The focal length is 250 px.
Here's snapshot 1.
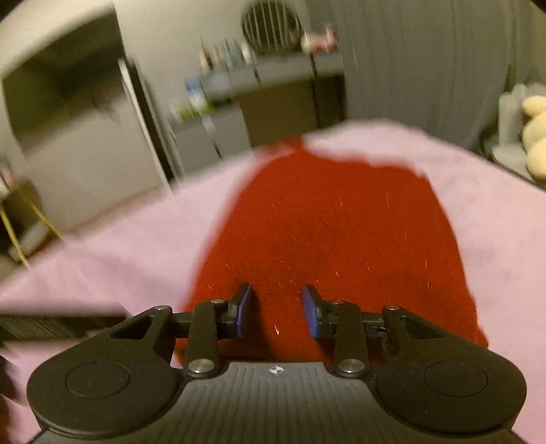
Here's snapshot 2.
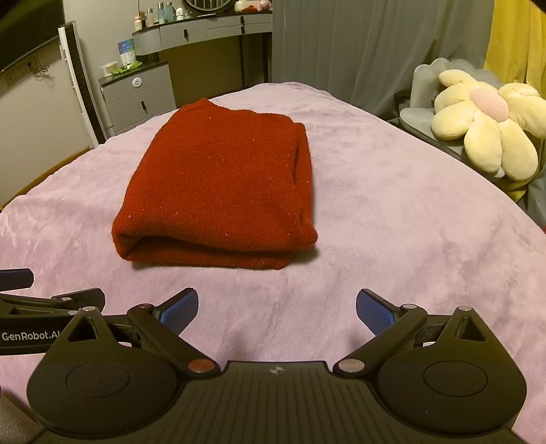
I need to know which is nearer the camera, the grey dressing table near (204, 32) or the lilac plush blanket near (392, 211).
the lilac plush blanket
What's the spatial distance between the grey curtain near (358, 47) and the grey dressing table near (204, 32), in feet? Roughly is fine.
about 3 ft
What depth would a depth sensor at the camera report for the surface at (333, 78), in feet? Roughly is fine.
about 4 ft
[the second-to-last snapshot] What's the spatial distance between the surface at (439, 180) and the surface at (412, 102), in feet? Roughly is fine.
about 3 ft
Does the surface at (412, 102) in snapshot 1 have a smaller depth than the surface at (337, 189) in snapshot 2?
no
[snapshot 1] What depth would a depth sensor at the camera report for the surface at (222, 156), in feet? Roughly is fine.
about 4 ft
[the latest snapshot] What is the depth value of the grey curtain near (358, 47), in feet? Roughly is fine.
about 3 ft
